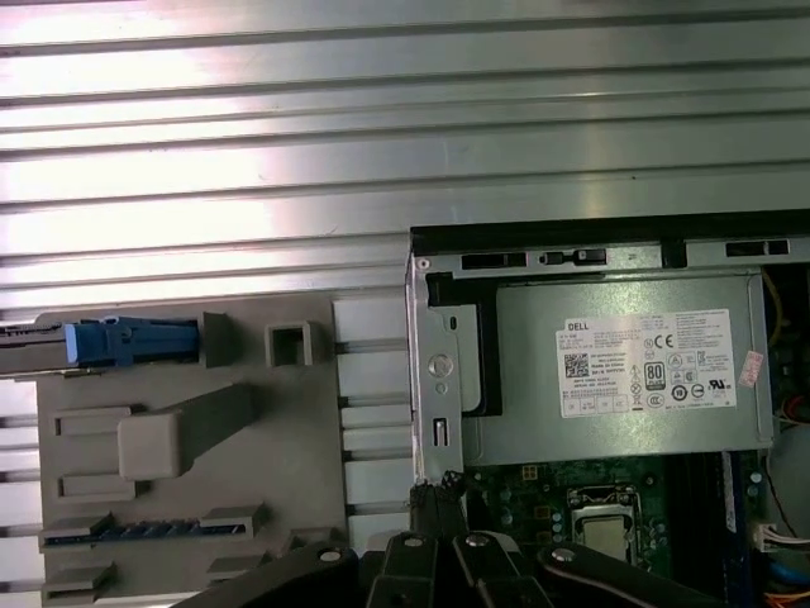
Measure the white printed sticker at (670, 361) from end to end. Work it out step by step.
True span ≈ 7.7 cm
Opposite edges: (558, 369), (732, 357)
Span in the image = √((732 - 558)² + (369 - 357)²) = 174 px
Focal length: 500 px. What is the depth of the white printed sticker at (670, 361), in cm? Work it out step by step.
Depth = focal length · true span / span in the image = 500 · 7.7 / 174 = 22.1 cm
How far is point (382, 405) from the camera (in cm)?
36.7
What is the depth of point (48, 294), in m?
0.366
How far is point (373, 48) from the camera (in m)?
0.374
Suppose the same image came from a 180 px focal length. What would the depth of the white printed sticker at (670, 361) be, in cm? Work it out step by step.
Depth = focal length · true span / span in the image = 180 · 7.7 / 174 = 8.0 cm
